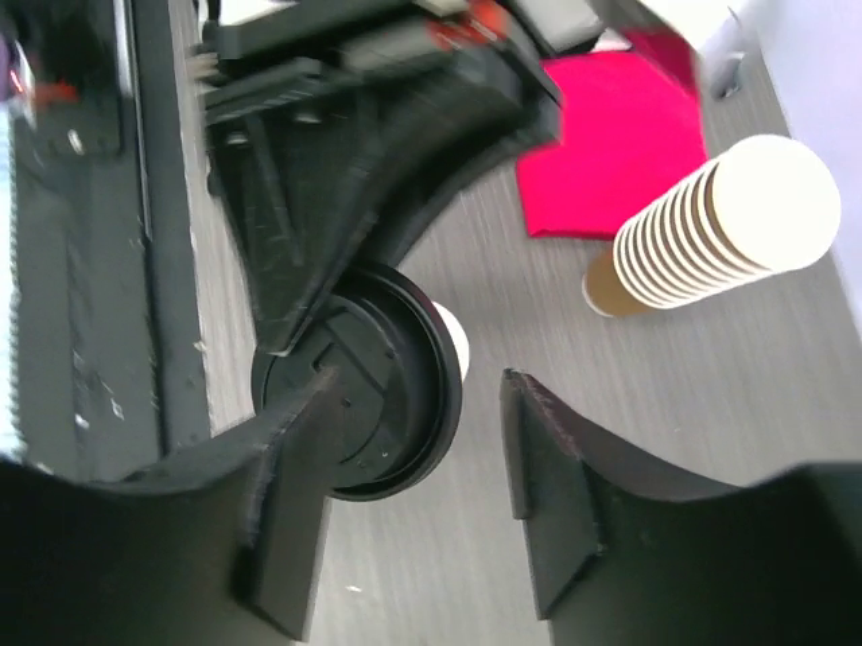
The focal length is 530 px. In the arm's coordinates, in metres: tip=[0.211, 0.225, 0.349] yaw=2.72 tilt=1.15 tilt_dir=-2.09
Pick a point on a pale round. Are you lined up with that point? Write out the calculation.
Pale round: at (776, 201)
Going straight down, the gripper lands at: (405, 398)
Offset right in the image ~ 0.248 m
Offset up in the image ~ 0.141 m
Image right, in the arm's axes = (cos(yaw), sin(yaw)) = (cos(2.72), sin(2.72)) = (-0.912, 0.409)
Image up, in the arm's axes = (-sin(yaw), cos(yaw)) = (-0.409, -0.912)
Move = offset right * image right + offset up * image up = 0.248 * (-0.912, 0.409) + 0.141 * (-0.409, -0.912) = (-0.284, -0.027) m
New position = tip + move = (0.211, 0.225) + (-0.284, -0.027) = (-0.073, 0.198) m
Length of the move = sqrt((-0.284)**2 + (-0.027)**2) = 0.285 m
Lined up (within 0.02 m)? 0.285 >= 0.02, so no
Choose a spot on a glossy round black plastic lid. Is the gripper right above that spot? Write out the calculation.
Glossy round black plastic lid: at (381, 333)
Going straight down, the gripper lands at: (405, 398)
Offset right in the image ~ -0.009 m
Offset up in the image ~ 0.021 m
Image right, in the arm's axes = (cos(yaw), sin(yaw)) = (cos(2.72), sin(2.72)) = (-0.912, 0.409)
Image up, in the arm's axes = (-sin(yaw), cos(yaw)) = (-0.409, -0.912)
Move = offset right * image right + offset up * image up = -0.009 * (-0.912, 0.409) + 0.021 * (-0.409, -0.912) = (0.000, -0.023) m
New position = tip + move = (0.211, 0.225) + (0.000, -0.023) = (0.211, 0.202) m
Length of the move = sqrt(0.000**2 + (-0.023)**2) = 0.023 m
Lined up (within 0.02 m)? 0.023 >= 0.02, so no
